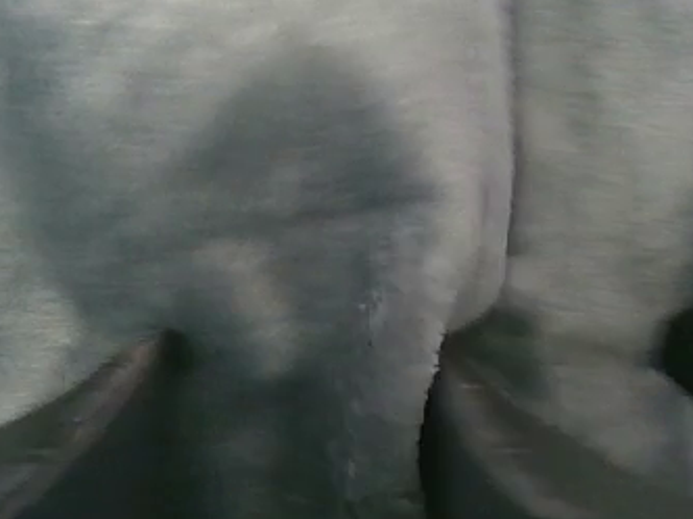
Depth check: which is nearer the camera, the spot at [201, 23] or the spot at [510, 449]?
the spot at [510, 449]
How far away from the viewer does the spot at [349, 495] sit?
12.6 centimeters
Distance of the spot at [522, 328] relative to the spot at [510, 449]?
5.0 centimeters
